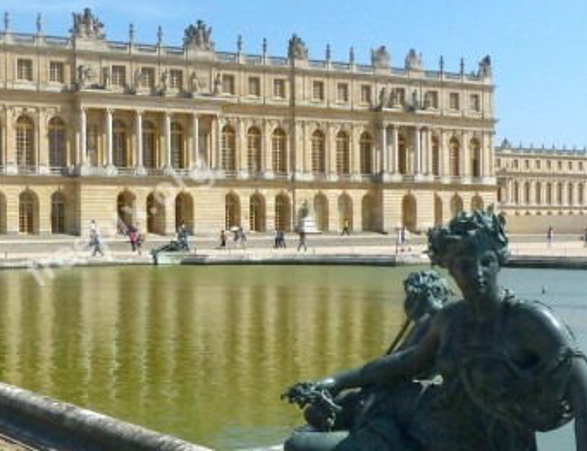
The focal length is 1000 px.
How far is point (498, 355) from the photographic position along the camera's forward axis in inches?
172

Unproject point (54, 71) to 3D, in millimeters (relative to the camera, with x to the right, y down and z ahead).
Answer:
(-15979, -10327, 66296)

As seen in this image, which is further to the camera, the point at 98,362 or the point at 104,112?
the point at 104,112

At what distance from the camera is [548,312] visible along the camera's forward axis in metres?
4.37

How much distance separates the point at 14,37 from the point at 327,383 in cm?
6361

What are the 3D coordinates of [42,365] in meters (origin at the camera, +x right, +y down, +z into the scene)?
(-3.29, 1.84, 12.81)

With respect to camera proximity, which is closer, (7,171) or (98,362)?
(98,362)

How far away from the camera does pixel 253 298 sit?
24.2 m

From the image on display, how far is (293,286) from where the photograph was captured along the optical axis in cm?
2903

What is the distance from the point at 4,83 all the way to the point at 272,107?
2115 cm

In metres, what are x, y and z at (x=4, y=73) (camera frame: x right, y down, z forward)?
(-18.77, -9.95, 64.10)

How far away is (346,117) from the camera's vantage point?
264 ft

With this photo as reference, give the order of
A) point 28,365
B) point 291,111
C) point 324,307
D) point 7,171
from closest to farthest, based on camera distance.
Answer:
point 28,365 → point 324,307 → point 7,171 → point 291,111

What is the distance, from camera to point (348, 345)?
49.5 ft

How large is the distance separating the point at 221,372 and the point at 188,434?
349cm

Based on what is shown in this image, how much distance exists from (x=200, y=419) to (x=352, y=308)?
11830mm

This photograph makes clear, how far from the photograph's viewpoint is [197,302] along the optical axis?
75.9 feet

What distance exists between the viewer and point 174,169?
70813mm

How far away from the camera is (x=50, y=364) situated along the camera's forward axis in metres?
13.0

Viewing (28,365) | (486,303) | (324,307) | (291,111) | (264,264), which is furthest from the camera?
(291,111)

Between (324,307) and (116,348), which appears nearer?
(116,348)

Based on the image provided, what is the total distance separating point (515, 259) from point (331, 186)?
124 feet

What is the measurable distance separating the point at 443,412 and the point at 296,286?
24402 millimetres
